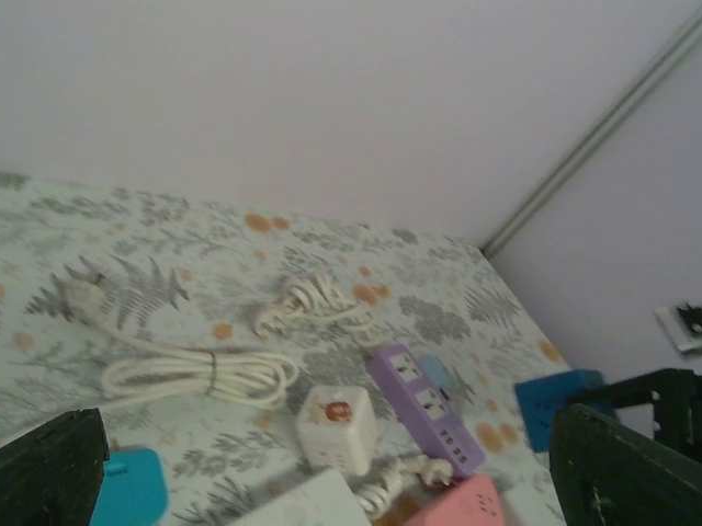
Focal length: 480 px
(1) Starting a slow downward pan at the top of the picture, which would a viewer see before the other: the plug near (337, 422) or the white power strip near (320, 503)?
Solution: The plug
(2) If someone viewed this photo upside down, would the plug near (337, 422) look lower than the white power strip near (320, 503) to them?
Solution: Yes
